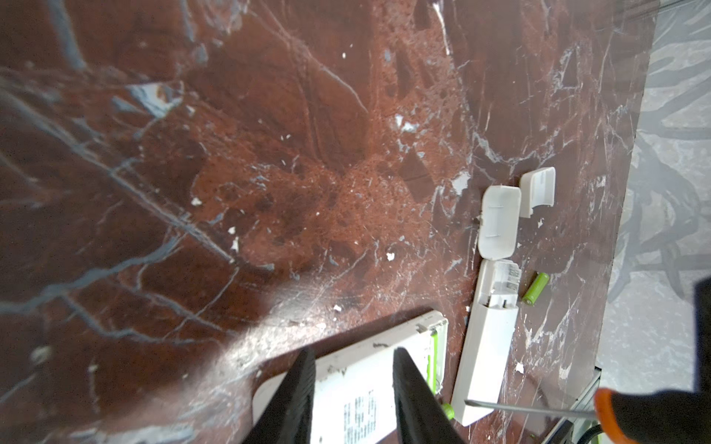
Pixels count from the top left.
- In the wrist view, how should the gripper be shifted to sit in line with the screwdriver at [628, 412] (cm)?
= 10.7 right, 1.7 down
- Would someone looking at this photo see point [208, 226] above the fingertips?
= yes
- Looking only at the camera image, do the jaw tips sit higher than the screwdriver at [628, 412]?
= yes
